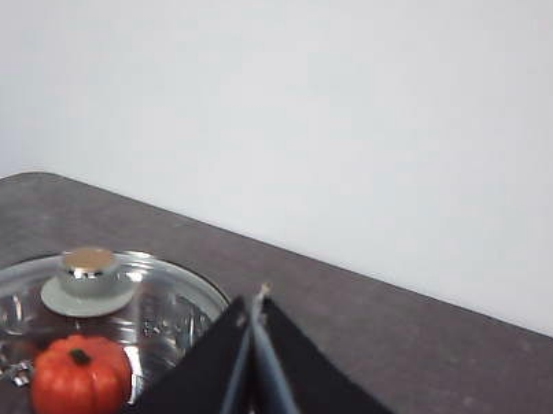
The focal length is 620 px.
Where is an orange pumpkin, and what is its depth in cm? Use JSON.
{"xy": [80, 377], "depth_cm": 47.7}
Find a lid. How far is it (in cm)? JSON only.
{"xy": [153, 310], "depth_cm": 56.6}
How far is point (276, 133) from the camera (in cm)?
90.2
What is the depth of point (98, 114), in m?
1.056
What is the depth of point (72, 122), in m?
1.090
